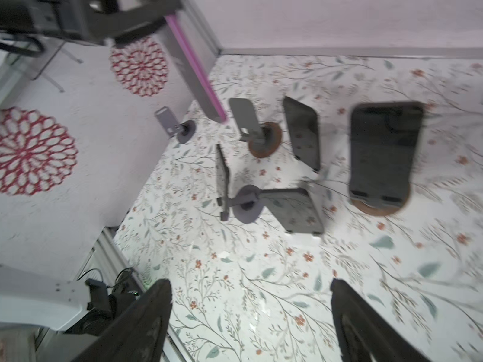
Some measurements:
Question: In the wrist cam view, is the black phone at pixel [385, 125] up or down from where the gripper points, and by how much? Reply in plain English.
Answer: The gripper-frame vertical offset from the gripper line to the black phone at pixel [385, 125] comes out to 1.3 in up.

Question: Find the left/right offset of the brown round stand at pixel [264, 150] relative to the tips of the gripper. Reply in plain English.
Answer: For the fingers to line up with the brown round stand at pixel [264, 150], the hand should shift 1.4 in right.

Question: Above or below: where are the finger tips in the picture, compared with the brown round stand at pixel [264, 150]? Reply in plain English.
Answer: The finger tips appear below the brown round stand at pixel [264, 150] in the picture.

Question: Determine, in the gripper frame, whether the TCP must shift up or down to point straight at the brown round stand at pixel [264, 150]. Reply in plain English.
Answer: To aim directly at the brown round stand at pixel [264, 150], the end effector must shift, in its own frame, down.

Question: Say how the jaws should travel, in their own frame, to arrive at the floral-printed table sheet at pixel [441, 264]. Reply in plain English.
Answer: The TCP reaches the floral-printed table sheet at pixel [441, 264] after a tool-frame translation of 10.6 in right, 5.7 in down and 5.4 in forward.

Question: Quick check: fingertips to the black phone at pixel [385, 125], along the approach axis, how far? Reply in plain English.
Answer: Moving straight along its axis, the tool tip reaches the level of the black phone at pixel [385, 125] after 6.3 in.

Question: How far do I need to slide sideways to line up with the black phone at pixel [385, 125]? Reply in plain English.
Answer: Laterally, the black phone at pixel [385, 125] lies away from the gripper tips by 5.9 in right.

